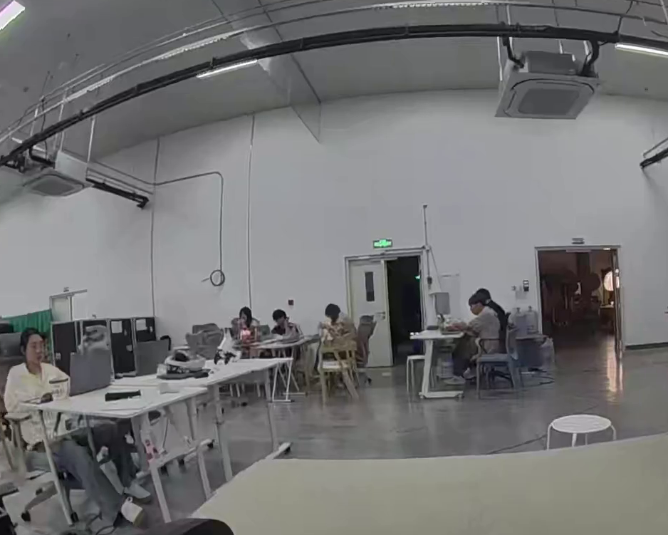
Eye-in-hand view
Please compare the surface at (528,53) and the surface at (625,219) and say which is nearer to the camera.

The surface at (528,53)

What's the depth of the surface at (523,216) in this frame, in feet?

Approximately 22.5 ft

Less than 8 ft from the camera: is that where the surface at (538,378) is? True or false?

False

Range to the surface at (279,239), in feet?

Approximately 26.4 ft

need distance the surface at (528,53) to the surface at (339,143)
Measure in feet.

Approximately 15.8 ft

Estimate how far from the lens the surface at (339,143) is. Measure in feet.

Approximately 26.1 ft

